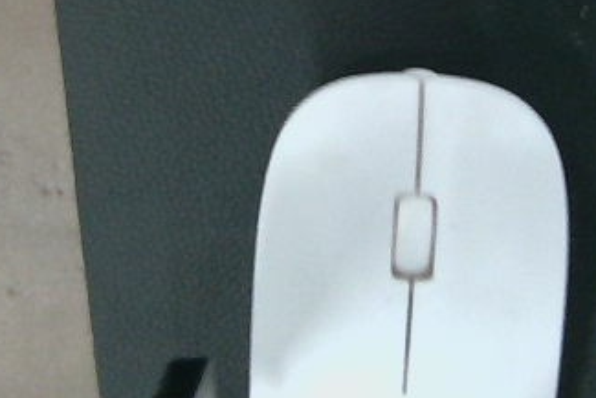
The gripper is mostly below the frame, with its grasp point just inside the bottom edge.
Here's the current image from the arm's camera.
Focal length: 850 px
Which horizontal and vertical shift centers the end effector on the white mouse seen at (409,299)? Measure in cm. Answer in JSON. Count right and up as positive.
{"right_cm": -0.3, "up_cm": 1.7}
